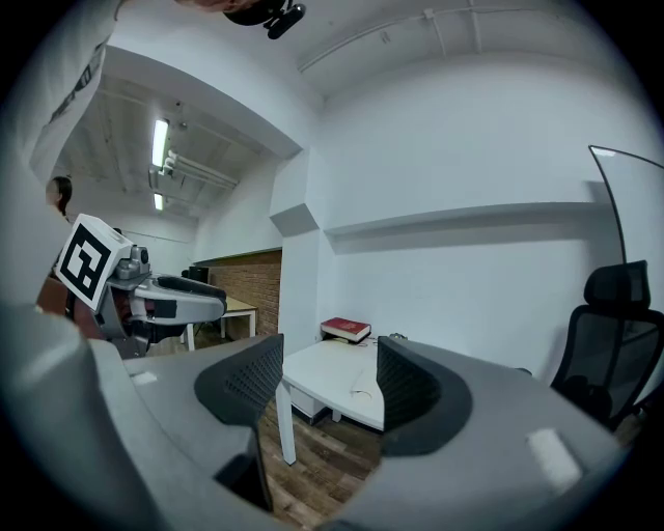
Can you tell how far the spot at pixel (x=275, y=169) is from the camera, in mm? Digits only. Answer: 1654
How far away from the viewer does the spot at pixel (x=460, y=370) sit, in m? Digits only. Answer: 0.041
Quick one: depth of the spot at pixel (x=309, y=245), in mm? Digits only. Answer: 1050
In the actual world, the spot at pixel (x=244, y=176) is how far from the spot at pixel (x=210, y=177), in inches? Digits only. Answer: 31.7
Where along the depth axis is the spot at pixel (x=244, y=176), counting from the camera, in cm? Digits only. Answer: 226.8
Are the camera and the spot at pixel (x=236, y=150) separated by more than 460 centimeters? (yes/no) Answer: No
